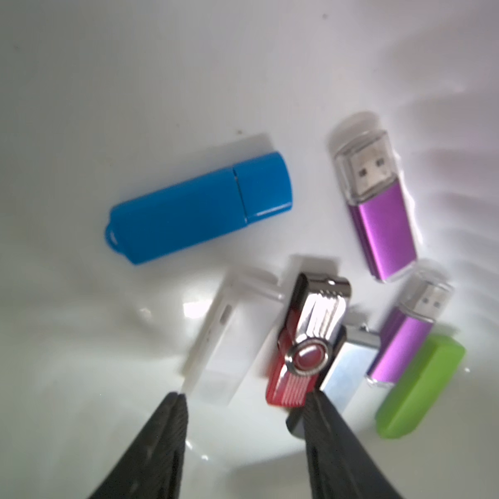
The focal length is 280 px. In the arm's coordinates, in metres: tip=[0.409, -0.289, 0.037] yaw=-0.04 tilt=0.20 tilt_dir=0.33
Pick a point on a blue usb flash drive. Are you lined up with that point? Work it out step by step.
Blue usb flash drive: at (192, 212)
Going straight down, the gripper lands at: (242, 367)
Offset right in the image ≈ -0.014 m
Offset up in the image ≈ 0.061 m
Image right, in the arm's axes = (cos(yaw), sin(yaw)) = (cos(-0.04), sin(-0.04)) = (0.999, -0.040)
Image up, in the arm's axes = (-sin(yaw), cos(yaw)) = (0.040, 0.999)
Move = offset right × image right + offset up × image up = -0.014 × (0.999, -0.040) + 0.061 × (0.040, 0.999) = (-0.012, 0.061) m
Goal = tip + move = (0.409, -0.289) + (-0.012, 0.061) = (0.397, -0.228) m
Distance to move = √((-0.012)² + 0.061²) = 0.062 m
Lined up (within 0.02 m)? 0.062 ≥ 0.02, so no
